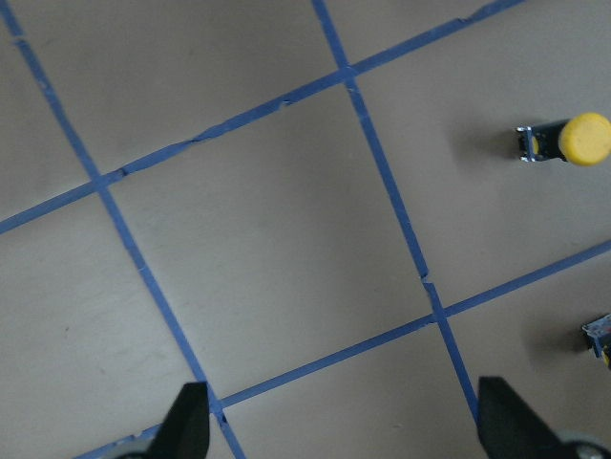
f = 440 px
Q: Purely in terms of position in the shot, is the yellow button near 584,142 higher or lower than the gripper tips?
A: higher
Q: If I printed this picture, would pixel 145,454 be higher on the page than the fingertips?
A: no
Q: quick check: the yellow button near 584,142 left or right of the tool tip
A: right
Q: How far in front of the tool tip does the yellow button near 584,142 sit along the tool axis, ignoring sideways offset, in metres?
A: 0.199m
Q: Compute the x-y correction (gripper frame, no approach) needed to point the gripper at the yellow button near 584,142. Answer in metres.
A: 0.204m to the right; 0.104m up
